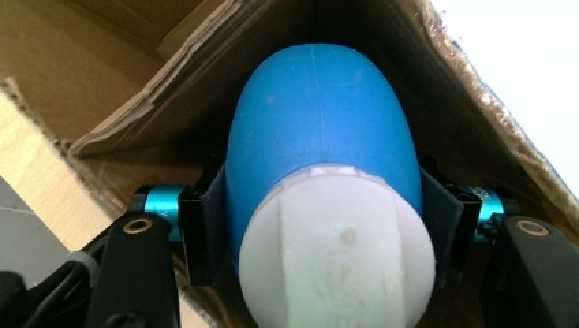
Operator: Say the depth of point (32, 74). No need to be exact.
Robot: 9 cm or so.
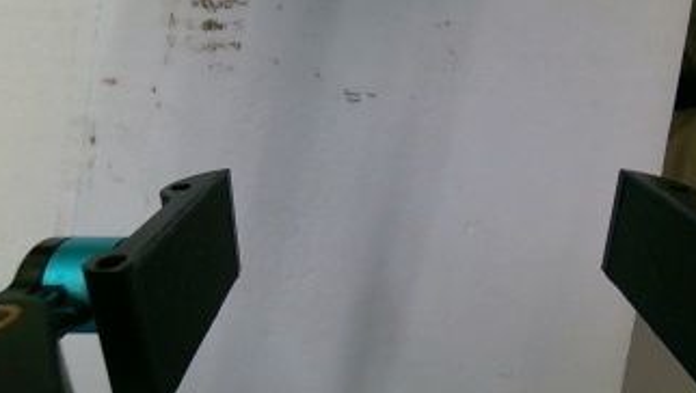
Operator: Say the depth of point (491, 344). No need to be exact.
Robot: 24 cm or so.
